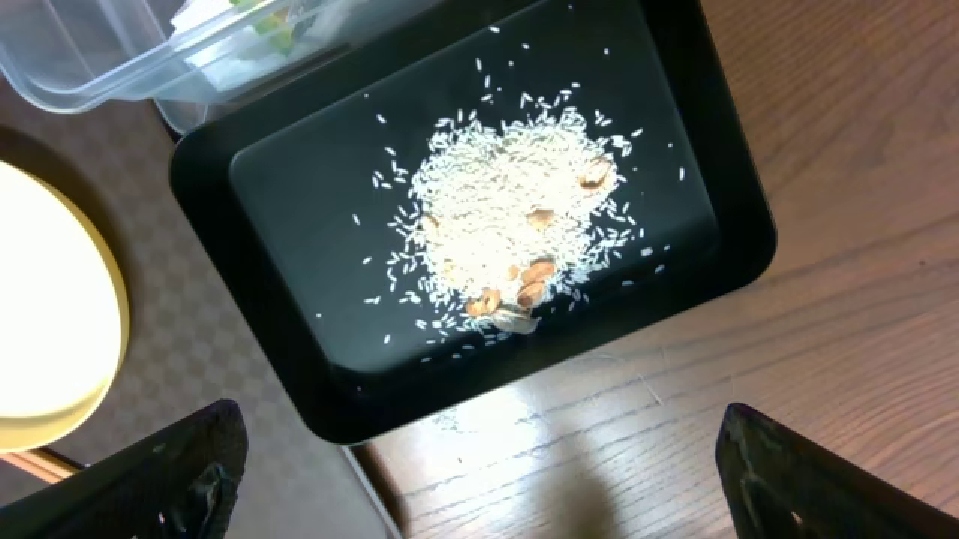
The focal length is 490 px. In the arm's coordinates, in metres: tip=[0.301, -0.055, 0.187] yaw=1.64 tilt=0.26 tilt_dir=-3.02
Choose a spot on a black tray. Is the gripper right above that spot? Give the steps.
Black tray: at (271, 166)
Where the gripper would land: (481, 271)
Gap right in the image ≈ -0.122 m
Gap up in the image ≈ 0.060 m
Image right, in the arm's axes = (cos(yaw), sin(yaw)) = (cos(1.64), sin(1.64)) = (-0.069, 0.998)
Image up, in the arm's axes = (-sin(yaw), cos(yaw)) = (-0.998, -0.069)
Move = gap right · image right + gap up · image up = -0.122 · (-0.069, 0.998) + 0.060 · (-0.998, -0.069) = (-0.051, -0.126) m
New position = tip + move = (0.301, -0.055) + (-0.051, -0.126) = (0.250, -0.181) m
Length of the move = √((-0.051)² + (-0.126)²) = 0.136 m
Lined up (within 0.02 m)? 0.136 ≥ 0.02, so no
